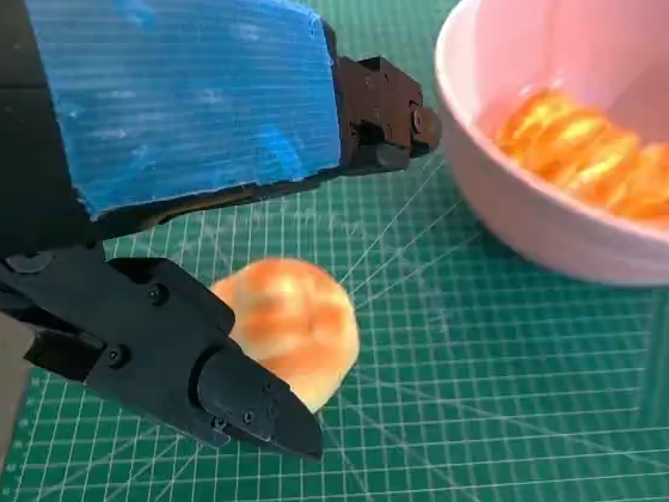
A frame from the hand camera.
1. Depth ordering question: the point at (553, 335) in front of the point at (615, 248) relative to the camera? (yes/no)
No.
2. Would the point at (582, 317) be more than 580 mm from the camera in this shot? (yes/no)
No.
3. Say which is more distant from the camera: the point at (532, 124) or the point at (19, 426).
point at (532, 124)
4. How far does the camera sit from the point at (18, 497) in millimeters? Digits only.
199
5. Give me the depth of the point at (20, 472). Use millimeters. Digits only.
204
